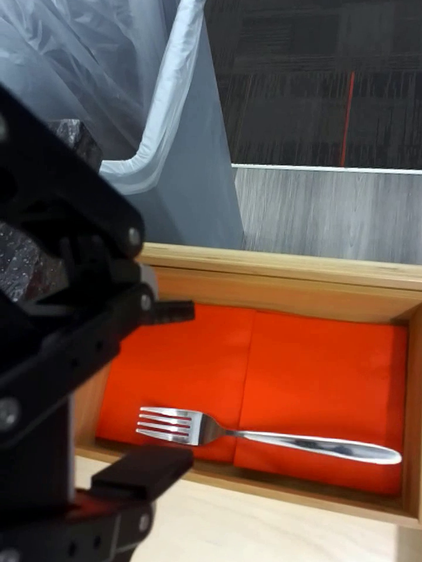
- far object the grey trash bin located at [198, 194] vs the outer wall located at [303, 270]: The grey trash bin
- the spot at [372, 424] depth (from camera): 31.9 cm
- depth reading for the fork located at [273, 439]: 32.7 cm
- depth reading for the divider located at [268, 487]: 28.0 cm
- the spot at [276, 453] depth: 32.5 cm
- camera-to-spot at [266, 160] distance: 131.0 cm
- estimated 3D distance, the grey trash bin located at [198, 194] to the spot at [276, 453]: 50.3 cm
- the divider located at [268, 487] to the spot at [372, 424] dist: 9.7 cm
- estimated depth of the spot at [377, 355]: 33.8 cm
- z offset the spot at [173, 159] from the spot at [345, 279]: 27.7 cm
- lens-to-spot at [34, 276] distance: 26.8 cm
